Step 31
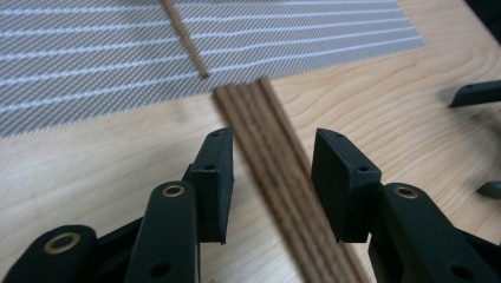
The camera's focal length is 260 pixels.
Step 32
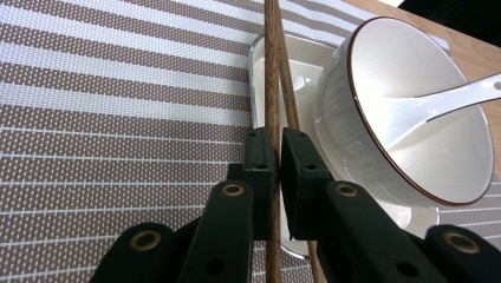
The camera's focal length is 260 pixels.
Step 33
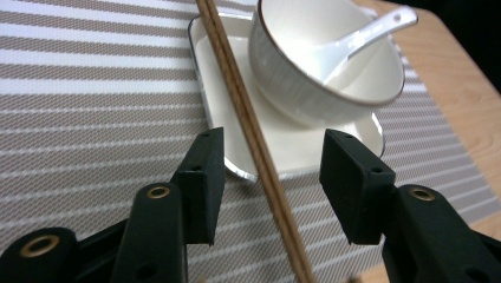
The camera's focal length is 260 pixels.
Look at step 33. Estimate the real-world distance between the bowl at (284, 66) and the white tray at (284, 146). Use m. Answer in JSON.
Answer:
{"answer_m": 0.068}
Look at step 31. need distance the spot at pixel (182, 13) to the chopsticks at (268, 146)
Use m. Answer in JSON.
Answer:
{"answer_m": 0.099}
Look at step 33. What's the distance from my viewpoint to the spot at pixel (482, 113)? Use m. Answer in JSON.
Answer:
{"answer_m": 0.346}
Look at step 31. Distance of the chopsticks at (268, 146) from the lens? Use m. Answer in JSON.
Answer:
{"answer_m": 0.140}
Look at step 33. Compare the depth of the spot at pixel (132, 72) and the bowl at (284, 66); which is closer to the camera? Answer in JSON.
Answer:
{"answer": "bowl at (284, 66)"}
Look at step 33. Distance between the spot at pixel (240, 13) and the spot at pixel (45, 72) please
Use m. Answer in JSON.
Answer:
{"answer_m": 0.174}
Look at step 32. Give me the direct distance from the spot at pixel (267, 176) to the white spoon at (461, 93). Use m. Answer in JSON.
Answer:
{"answer_m": 0.162}
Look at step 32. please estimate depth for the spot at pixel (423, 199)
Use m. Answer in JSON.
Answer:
{"answer_m": 0.124}
